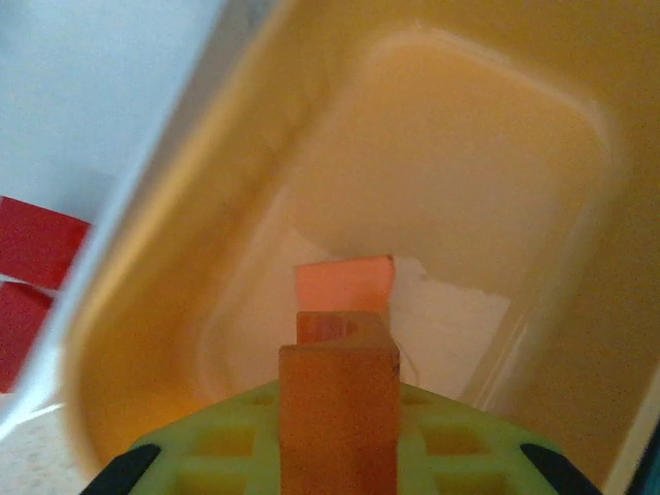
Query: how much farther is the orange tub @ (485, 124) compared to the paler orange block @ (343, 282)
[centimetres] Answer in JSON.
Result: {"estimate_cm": 4.0}
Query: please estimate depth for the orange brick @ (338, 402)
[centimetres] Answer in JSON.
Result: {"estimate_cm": 5.9}
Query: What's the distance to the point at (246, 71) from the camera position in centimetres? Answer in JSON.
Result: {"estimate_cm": 13.9}
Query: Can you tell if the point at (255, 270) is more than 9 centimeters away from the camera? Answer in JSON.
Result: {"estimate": true}
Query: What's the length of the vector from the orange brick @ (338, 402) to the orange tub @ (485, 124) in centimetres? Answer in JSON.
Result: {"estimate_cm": 17.2}
